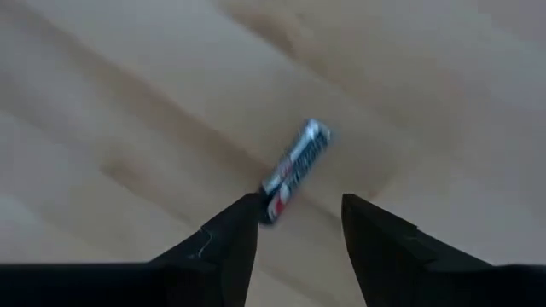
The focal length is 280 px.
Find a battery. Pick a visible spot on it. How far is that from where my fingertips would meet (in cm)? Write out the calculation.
Where the fingertips would meet: pixel (301, 202), depth ≈ 10.9 cm
Battery: pixel (279, 186), depth ≈ 11.4 cm
Forward = object depth − fingertip depth = 11.4 − 10.9 = 0.5 cm
Right of the fingertips ≈ -0.9 cm
Down from the fingertips ≈ -0.6 cm
Total distance = √(forward² + right² + down²) = √(0.5² + (-0.9)² + (-0.6)²) = 1.2 cm
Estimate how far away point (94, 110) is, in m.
0.12
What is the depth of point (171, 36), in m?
0.11
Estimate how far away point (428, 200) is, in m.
0.11
